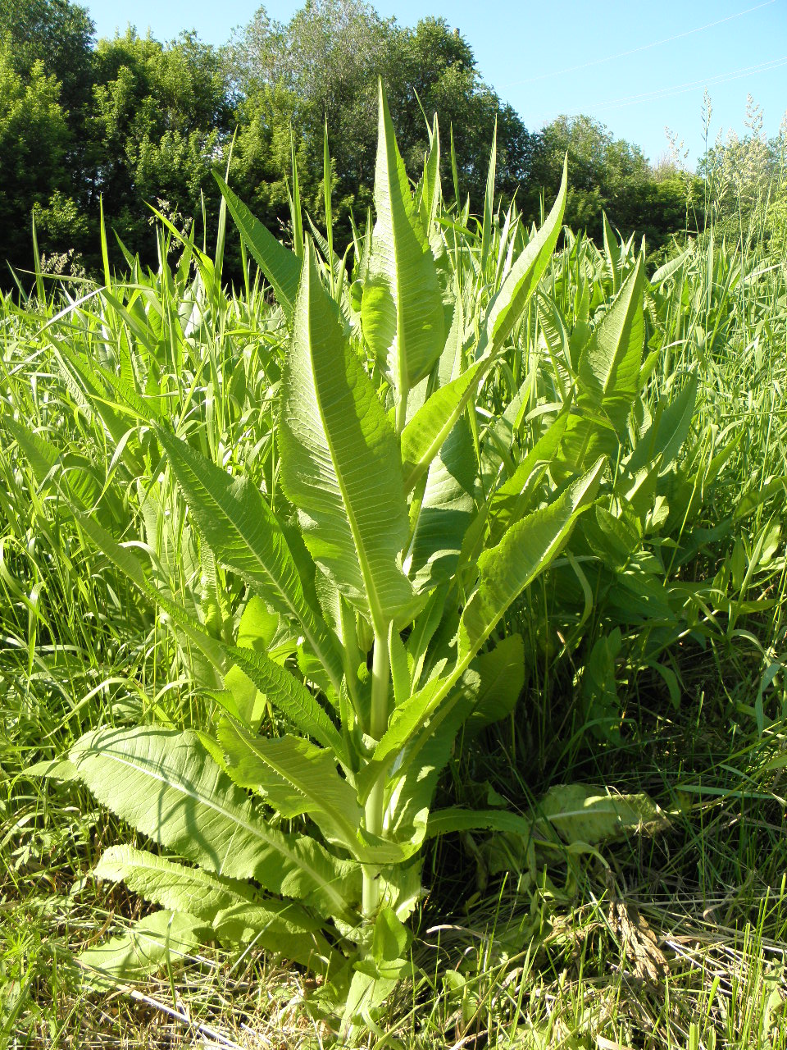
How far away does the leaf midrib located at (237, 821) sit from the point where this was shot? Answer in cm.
Around 115.4 centimetres.
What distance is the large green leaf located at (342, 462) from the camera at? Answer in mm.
Looks like 927 millimetres.
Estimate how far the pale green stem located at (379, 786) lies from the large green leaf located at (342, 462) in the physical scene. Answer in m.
Close to 0.369 metres.
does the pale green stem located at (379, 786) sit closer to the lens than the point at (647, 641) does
Yes
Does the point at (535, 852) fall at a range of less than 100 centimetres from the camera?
No
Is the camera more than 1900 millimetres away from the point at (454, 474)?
No
